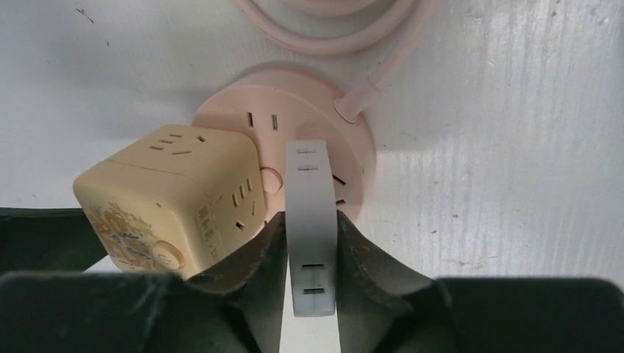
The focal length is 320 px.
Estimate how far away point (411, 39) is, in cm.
13.4
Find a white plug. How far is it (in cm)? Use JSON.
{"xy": [309, 176], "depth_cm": 11.5}
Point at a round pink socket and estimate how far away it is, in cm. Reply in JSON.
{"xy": [294, 121], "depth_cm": 13.7}
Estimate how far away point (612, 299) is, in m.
0.031
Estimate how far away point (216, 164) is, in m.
0.125
